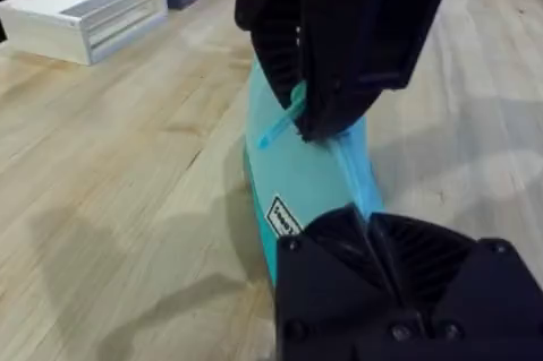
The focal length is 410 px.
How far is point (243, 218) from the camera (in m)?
0.320
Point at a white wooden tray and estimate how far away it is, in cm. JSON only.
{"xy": [92, 16], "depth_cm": 50.3}
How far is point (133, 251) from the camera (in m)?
0.286
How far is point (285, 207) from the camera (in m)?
0.237
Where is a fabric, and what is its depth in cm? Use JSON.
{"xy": [356, 173], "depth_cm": 21.0}
